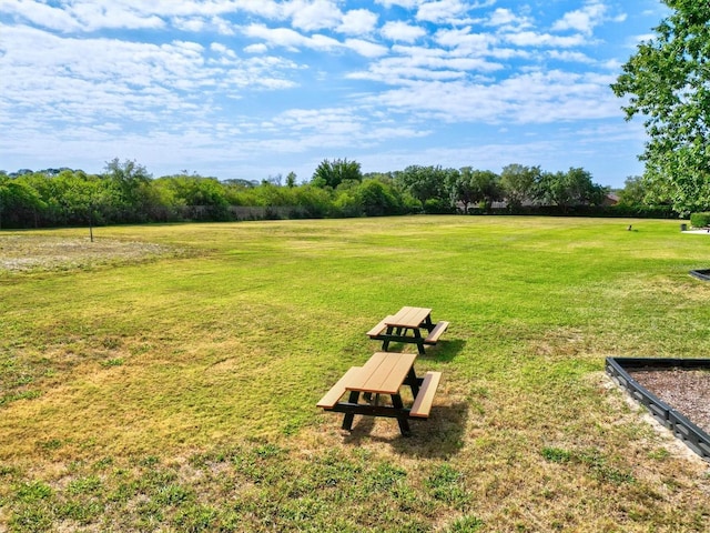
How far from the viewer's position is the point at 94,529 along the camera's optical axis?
11.7 ft

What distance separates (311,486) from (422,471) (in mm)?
1013

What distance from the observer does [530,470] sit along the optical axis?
4.26 meters

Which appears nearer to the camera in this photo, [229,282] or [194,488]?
[194,488]

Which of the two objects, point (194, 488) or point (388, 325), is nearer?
point (194, 488)

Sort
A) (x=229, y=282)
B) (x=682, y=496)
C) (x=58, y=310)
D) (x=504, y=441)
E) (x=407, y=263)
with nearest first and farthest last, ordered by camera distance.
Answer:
(x=682, y=496)
(x=504, y=441)
(x=58, y=310)
(x=229, y=282)
(x=407, y=263)

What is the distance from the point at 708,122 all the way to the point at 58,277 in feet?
61.9

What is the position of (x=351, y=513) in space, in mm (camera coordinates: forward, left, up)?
(3676, 30, -1935)

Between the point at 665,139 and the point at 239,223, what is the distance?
48754 mm

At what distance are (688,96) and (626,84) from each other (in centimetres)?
268

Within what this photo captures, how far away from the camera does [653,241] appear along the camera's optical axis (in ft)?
96.0

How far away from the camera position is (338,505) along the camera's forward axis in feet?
12.4

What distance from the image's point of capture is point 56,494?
3977 millimetres

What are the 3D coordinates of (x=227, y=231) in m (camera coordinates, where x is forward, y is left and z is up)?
(40.06, 10.86, 2.99)

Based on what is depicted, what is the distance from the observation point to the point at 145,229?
4253 cm

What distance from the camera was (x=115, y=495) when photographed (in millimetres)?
3938

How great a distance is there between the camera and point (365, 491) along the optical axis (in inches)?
156

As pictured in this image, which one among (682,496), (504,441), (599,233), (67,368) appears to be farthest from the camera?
(599,233)

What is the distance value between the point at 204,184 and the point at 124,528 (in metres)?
65.4

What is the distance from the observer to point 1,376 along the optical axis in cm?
655

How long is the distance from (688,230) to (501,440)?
43.9m

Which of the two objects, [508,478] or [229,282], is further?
[229,282]

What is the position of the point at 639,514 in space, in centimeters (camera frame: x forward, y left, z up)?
(366, -222, -193)
